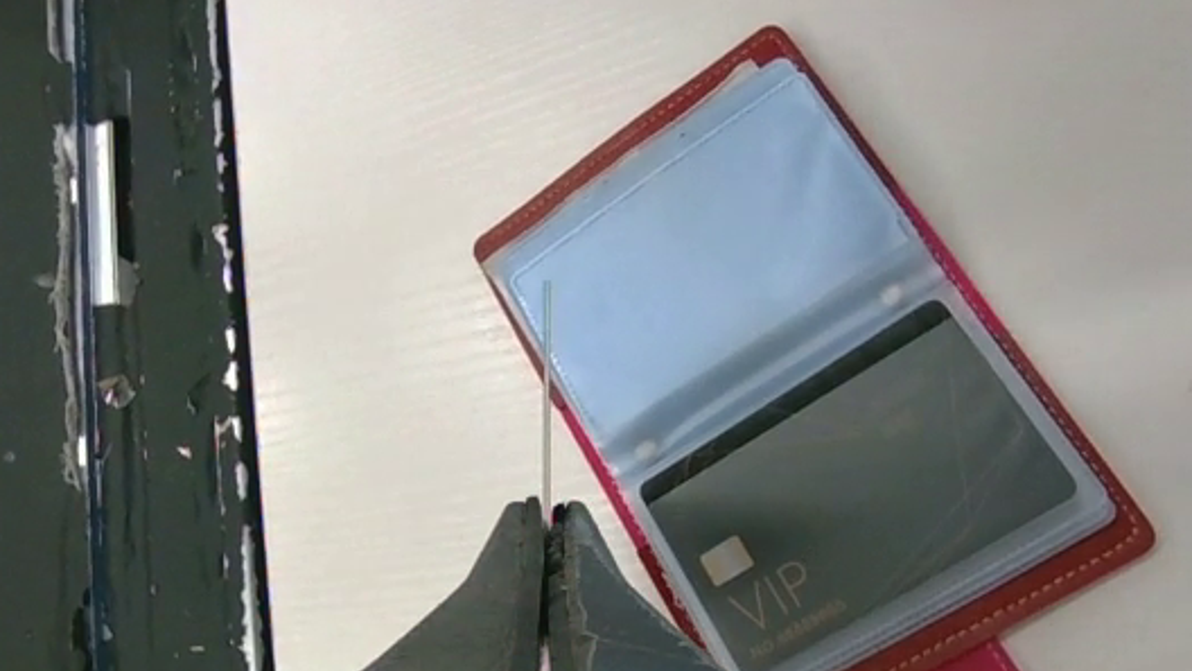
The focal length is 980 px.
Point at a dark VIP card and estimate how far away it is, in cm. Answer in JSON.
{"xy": [890, 468], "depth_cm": 22.6}
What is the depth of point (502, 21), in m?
0.294
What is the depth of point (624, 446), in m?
0.253
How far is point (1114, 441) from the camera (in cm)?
21.8
